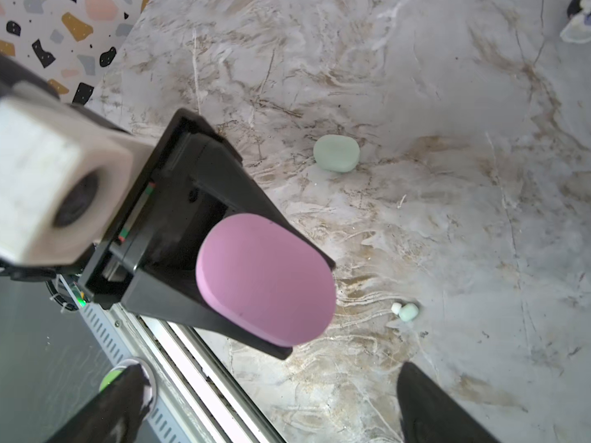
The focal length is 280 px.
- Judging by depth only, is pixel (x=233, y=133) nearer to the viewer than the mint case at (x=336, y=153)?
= no
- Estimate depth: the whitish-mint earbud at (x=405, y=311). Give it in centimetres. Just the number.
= 32.3
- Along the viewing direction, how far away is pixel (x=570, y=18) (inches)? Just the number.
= 13.4
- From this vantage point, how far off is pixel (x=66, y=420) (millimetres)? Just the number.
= 427
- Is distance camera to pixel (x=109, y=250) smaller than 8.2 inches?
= yes
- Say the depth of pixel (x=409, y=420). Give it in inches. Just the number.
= 3.6
